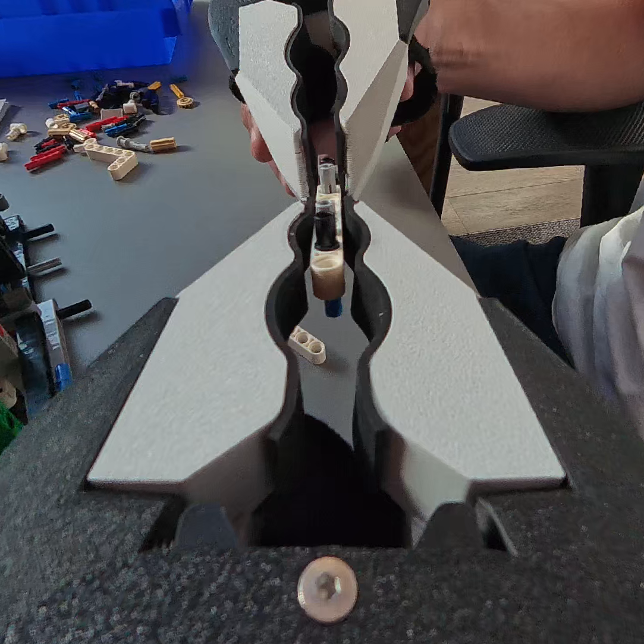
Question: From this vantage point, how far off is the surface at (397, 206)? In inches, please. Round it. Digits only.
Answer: 11

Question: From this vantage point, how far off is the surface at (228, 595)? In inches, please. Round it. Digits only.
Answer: 2

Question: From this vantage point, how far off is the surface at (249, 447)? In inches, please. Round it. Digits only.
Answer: 3

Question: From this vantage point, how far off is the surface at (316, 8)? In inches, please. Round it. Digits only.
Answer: 8

